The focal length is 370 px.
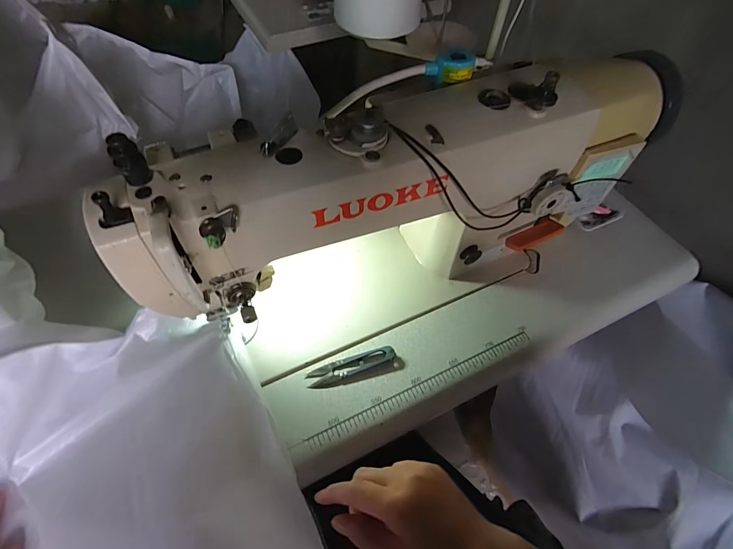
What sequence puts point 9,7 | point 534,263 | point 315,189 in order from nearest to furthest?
point 315,189 → point 534,263 → point 9,7

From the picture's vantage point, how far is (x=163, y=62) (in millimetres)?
1169

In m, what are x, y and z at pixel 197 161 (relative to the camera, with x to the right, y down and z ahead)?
(-0.132, -0.088, 0.287)

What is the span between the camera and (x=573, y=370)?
64.1cm

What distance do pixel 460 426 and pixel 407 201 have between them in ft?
3.33

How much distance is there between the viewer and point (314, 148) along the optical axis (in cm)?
29.7

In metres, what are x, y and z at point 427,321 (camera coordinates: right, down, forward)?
(0.077, 0.059, 0.460)

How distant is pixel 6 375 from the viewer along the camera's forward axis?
0.32m

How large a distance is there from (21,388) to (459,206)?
441 millimetres

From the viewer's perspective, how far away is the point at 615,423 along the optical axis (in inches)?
24.08

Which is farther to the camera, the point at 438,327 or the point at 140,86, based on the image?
the point at 140,86

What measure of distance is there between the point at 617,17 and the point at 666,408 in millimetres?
765

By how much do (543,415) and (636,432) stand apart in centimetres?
13.2

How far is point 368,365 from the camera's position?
421mm

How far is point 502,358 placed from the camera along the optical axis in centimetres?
44.2

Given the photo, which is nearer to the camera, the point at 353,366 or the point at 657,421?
the point at 353,366

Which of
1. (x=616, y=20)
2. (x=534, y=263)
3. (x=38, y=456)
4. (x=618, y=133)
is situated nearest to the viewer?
(x=38, y=456)

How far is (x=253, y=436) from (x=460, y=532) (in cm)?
20.3

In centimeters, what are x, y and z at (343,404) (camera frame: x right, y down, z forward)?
(-2.5, 14.2, 40.1)

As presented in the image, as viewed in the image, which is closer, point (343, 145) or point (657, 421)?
point (343, 145)

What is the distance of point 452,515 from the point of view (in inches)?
10.97

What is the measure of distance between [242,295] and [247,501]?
183 millimetres

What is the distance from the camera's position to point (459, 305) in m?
0.47
